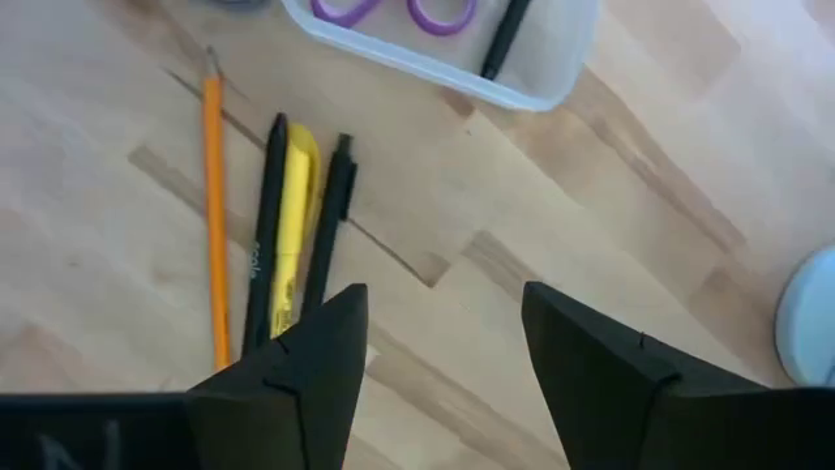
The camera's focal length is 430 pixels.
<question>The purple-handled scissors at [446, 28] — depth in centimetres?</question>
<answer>20.3</answer>
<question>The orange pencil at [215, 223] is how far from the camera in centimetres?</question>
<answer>20.5</answer>
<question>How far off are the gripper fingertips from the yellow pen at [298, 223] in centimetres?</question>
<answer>12.1</answer>
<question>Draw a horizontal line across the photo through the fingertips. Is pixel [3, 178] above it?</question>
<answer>Yes</answer>
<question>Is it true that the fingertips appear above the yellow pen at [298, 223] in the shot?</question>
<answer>No</answer>
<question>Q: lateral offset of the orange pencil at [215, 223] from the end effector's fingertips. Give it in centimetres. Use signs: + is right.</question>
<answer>-10.8</answer>
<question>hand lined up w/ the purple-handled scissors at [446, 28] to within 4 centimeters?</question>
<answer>No</answer>
